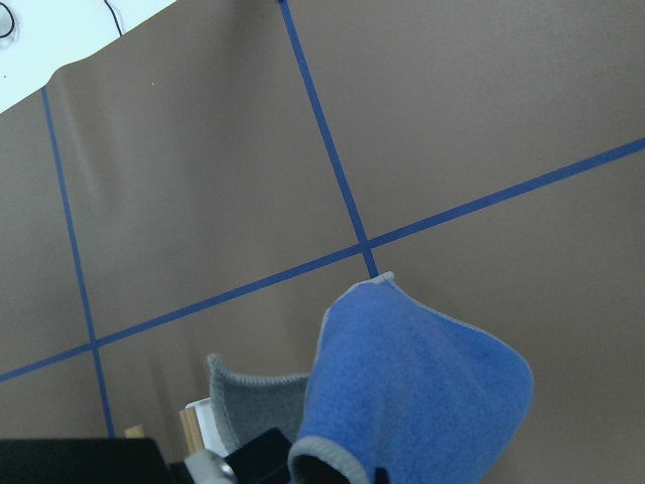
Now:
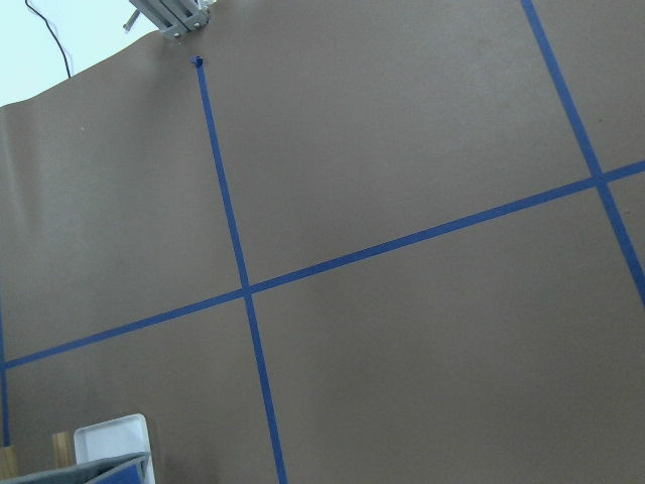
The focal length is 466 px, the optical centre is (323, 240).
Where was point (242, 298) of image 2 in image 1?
[360, 254]
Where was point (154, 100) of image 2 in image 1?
[233, 43]
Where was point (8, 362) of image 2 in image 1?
[100, 339]
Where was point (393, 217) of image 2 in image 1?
[537, 149]
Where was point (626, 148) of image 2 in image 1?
out of view
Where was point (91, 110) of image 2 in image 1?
[160, 61]
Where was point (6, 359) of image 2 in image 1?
[97, 336]
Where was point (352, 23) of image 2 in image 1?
out of view
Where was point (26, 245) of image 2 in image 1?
[104, 215]
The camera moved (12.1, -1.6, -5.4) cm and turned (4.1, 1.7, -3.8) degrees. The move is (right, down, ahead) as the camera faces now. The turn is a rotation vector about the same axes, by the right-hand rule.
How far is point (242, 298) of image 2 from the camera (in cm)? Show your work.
Same point in image 1: (360, 254)
Lens distortion: small
Corrected for the turn = (360, 254) rotated by (-4.1, -1.7, 3.8) degrees = (344, 289)
Shift in x = 344 − 242 = 102 px
Pixels from centre = 344 − 323 = 21 px
Depth = (focal length × move right − pixels from centre × move ahead) / shift = (466 × 12.1 − 21 × (-5.4)) / 102 = (5638.6 − (-113.4)) / 102 = 5752 / 102 = 56.4 cm
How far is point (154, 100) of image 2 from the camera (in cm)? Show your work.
Same point in image 1: (233, 43)
Lens distortion: small
Corrected for the turn = (233, 43) rotated by (-4.1, -1.7, 3.8) degrees = (233, 74)
Shift in x = 233 − 154 = 79 px
Pixels from centre = 233 − 323 = -90 px
Depth = (focal length × move right − pixels from centre × move ahead) / shift = (466 × 12.1 − (-90) × (-5.4)) / 79 = (5638.6 − 486) / 79 = 5152.6 / 79 = 65.2 cm
